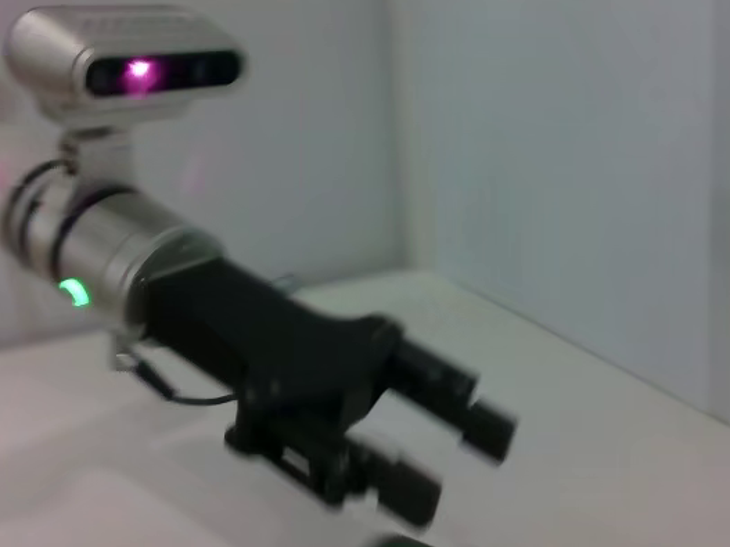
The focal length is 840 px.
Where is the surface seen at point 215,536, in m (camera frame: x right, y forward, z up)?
(-0.080, 0.461, -0.142)

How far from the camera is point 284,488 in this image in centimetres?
50.0

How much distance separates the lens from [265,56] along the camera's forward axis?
74.5 centimetres

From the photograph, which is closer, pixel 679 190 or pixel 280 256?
pixel 679 190

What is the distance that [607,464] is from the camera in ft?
1.69

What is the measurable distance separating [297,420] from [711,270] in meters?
0.32

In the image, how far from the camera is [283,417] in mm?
317

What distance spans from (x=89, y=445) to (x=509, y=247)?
0.37 m

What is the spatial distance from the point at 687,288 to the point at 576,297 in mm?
118

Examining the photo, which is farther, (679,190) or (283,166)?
(283,166)

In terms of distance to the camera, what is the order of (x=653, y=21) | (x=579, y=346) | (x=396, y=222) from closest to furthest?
(x=653, y=21) < (x=579, y=346) < (x=396, y=222)

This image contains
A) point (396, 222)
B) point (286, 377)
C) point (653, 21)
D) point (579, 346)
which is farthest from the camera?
point (396, 222)

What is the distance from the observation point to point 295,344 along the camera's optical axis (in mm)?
336

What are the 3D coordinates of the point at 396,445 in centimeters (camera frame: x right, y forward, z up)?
(2.1, 54.3, -11.1)

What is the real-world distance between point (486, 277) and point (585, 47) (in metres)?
0.26

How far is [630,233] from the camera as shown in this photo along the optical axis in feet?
1.90

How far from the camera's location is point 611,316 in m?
0.62

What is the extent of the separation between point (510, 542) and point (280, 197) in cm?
43.5

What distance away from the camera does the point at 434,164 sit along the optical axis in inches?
31.59

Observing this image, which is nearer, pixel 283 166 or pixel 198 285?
pixel 198 285

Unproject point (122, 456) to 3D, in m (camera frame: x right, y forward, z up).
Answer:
(-0.154, 0.544, -0.116)

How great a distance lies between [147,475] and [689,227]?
0.37m

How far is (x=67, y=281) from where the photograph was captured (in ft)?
1.20
